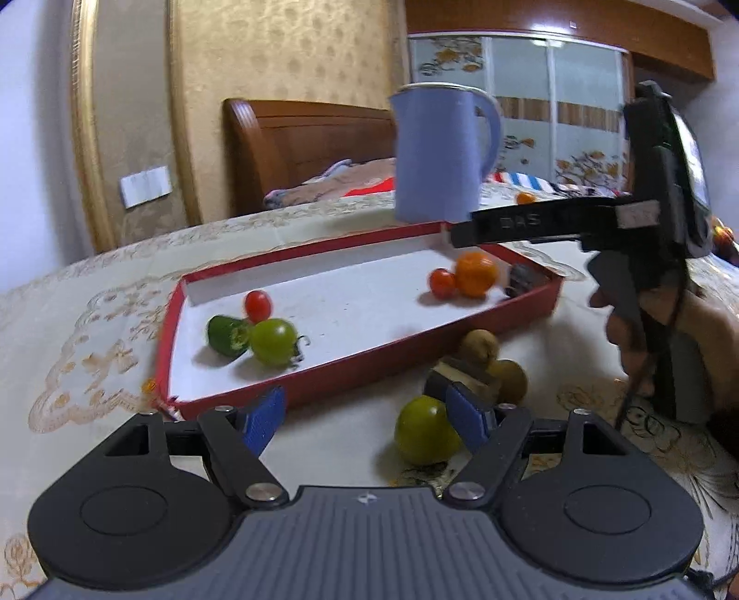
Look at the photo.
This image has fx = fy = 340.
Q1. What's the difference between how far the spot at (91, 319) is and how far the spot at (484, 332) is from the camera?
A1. 9.1 cm more distance.

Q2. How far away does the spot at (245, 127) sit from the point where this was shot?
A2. Approximately 110.4 cm.

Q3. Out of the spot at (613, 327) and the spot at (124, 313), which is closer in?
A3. The spot at (613, 327).

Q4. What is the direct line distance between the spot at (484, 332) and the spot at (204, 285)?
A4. It comes to 26.3 cm.

